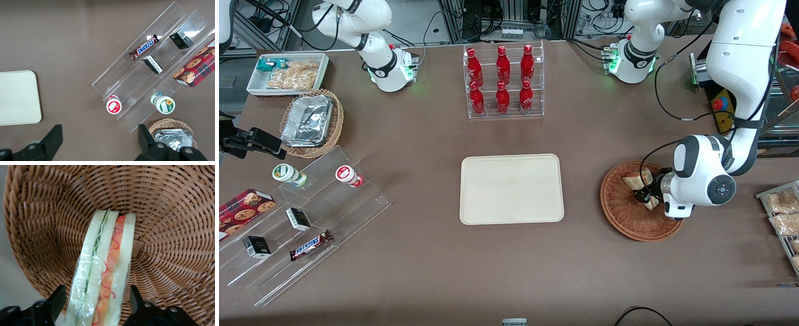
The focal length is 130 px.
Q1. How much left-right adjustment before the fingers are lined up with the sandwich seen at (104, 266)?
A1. right by 0.8 centimetres

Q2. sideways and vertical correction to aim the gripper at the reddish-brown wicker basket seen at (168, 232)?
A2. right by 8.6 centimetres, up by 7.0 centimetres

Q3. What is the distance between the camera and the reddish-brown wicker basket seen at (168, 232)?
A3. about 16.1 centimetres

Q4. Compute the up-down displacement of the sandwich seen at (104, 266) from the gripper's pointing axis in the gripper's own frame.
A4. up by 4.0 centimetres

